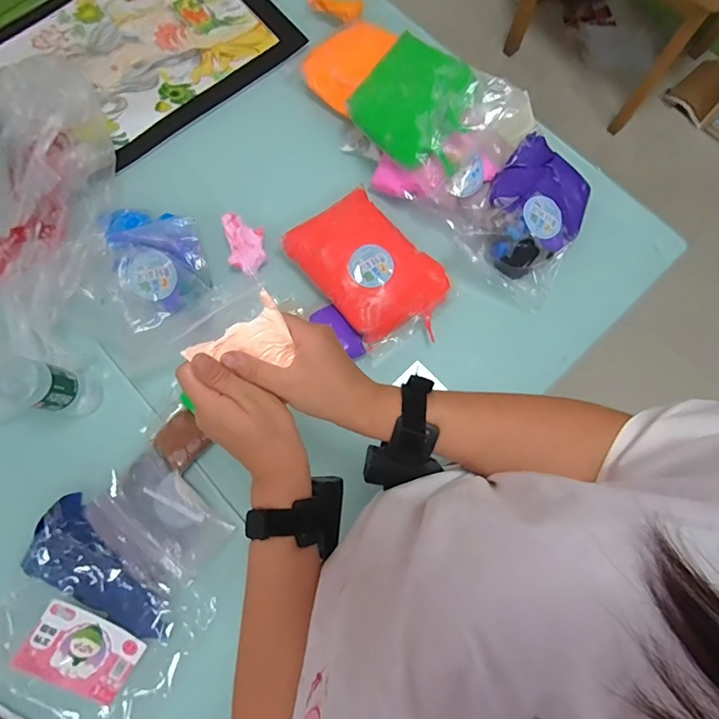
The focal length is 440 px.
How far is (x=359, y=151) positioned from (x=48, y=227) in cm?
53.4

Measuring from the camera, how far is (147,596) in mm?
609

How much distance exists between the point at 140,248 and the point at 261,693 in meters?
0.64

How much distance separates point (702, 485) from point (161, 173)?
87.9cm

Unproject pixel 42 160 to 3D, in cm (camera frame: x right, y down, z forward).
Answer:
(-49.5, -31.1, 68.0)

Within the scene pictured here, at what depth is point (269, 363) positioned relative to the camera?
1.188 feet

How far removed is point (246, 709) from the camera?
0.30 meters

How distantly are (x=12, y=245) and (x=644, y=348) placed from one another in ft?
6.44

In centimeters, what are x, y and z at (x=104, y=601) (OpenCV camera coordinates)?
(-34.8, 33.1, 59.6)

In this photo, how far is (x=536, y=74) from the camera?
1.66 meters

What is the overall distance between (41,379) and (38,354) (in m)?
0.12

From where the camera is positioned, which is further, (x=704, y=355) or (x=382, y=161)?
(x=704, y=355)

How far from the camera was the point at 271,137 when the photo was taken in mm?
829

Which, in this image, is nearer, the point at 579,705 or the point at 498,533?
the point at 579,705

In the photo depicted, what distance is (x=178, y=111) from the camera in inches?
32.19

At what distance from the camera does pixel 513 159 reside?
27.02 inches

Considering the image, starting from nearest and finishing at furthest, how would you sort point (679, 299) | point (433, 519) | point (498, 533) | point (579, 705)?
point (579, 705) → point (498, 533) → point (433, 519) → point (679, 299)

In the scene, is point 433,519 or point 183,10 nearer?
point 433,519

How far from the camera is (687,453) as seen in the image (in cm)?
25.9

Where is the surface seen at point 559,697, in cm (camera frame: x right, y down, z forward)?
(7.6, 12.8, 16.5)

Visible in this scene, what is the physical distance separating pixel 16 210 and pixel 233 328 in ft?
2.01

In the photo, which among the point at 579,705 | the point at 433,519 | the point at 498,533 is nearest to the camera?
the point at 579,705

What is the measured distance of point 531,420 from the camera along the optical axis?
1.153 feet
